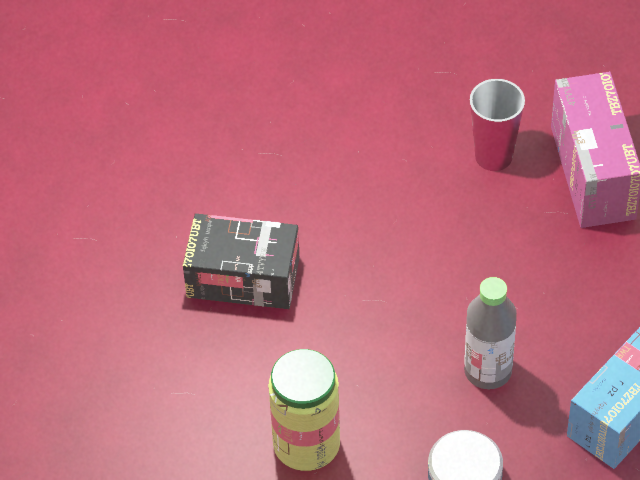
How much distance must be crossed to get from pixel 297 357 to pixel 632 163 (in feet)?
1.661

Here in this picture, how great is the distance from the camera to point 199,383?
2793mm

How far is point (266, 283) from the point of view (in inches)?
110.76

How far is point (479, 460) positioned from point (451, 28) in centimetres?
67.5

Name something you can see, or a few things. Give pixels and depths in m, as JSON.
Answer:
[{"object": "box", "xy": [596, 149], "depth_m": 2.863}, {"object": "jar", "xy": [304, 409], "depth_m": 2.613}]

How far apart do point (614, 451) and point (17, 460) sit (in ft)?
2.248

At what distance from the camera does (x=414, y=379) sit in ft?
9.152

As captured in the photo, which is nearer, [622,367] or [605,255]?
[622,367]

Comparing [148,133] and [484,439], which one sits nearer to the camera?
[484,439]

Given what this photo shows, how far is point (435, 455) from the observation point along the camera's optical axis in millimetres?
2688

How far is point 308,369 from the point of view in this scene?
262.5cm

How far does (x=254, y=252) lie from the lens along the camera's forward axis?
9.247 ft

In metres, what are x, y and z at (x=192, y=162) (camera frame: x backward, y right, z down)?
(-2.986, -0.161, -0.098)

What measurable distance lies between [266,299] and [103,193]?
27.1cm

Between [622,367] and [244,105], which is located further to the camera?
[244,105]

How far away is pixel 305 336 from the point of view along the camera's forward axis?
9.280 feet

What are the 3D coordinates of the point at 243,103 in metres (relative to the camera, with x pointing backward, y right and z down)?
(-3.040, -0.098, -0.175)

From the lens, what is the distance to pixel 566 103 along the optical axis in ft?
9.533
